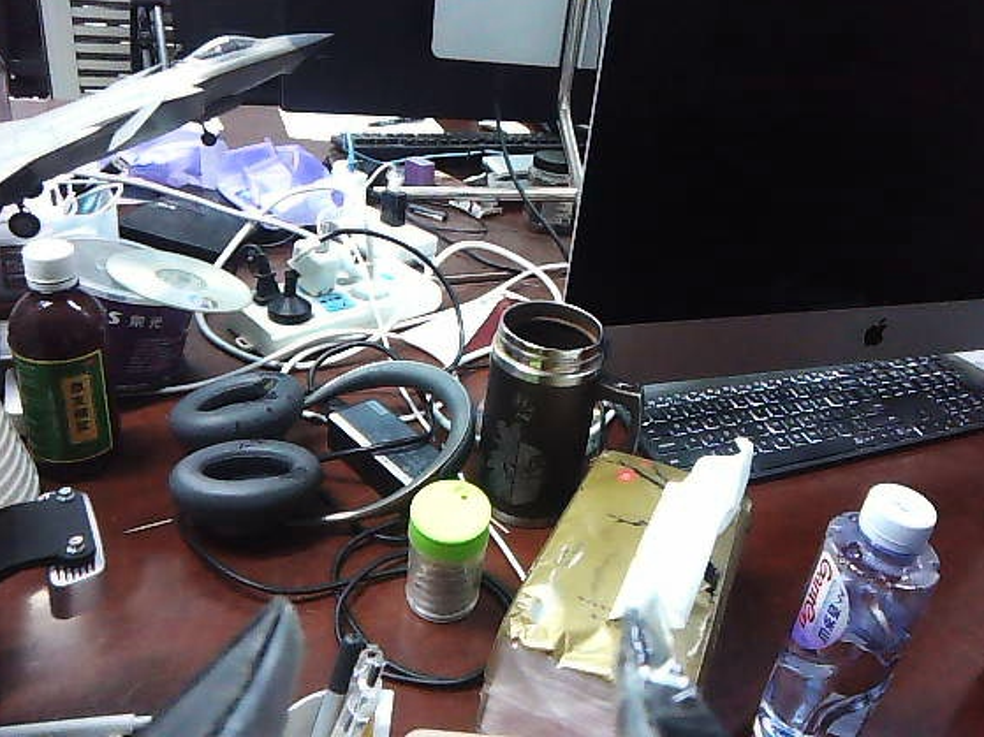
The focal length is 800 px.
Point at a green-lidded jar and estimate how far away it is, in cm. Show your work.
Position in the image: (449, 518)
Edges: (444, 622), (451, 481)
Size in pixels = sqrt((451 - 444)^2 + (622 - 481)^2) = 141 px
Physical size ≈ 9.2 cm
Depth = focal length * physical size / size in pixels = 800 * 9.2 / 141 = 52.2 cm
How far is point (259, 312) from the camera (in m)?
0.772
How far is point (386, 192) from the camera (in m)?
1.011
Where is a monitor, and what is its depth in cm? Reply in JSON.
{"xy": [831, 178], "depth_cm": 64.5}
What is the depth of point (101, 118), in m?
0.618
